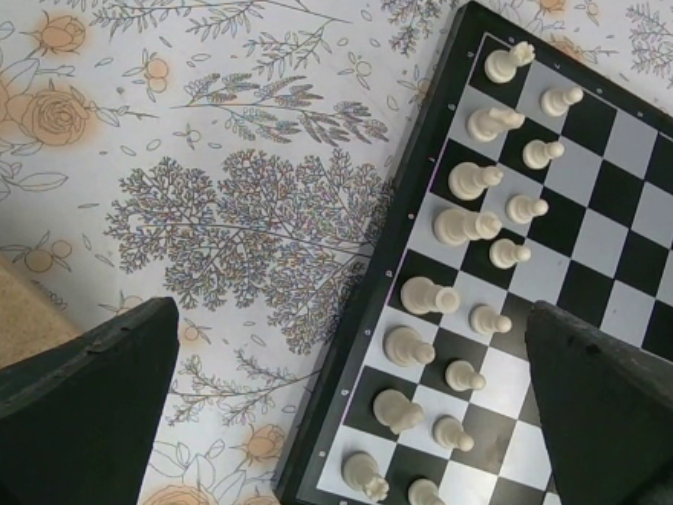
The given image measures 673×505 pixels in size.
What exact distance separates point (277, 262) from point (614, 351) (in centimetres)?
21.6

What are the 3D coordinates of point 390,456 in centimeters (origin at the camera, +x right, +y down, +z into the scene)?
(2.8, 10.3, 30.2)

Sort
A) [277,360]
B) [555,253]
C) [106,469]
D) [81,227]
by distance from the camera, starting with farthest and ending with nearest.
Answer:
[555,253] → [277,360] → [81,227] → [106,469]

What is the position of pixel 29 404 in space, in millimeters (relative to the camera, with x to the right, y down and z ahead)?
(-46, 23, 90)

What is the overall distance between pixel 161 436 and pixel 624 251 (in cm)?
27.2

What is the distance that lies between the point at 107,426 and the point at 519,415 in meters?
0.258

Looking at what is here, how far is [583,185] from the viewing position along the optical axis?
334mm

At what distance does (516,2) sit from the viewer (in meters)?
0.342

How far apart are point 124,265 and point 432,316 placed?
154 millimetres

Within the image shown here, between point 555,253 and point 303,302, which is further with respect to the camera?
point 555,253

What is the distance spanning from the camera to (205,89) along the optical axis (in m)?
0.294

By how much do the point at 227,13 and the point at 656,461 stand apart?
28.1 centimetres

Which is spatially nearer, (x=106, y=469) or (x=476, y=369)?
(x=106, y=469)

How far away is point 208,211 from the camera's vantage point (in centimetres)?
29.4

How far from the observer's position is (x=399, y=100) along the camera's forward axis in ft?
1.054

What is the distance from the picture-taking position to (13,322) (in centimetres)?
22.5

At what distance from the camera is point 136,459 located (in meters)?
0.128

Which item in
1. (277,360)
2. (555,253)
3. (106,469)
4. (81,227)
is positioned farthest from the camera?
(555,253)

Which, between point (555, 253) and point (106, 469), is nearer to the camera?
point (106, 469)

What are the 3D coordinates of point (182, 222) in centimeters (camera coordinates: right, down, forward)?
(-7.4, -1.5, 29.1)

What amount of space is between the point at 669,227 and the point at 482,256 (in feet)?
0.423

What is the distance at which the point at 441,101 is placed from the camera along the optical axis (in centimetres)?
31.2

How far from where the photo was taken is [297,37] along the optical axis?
0.306 meters
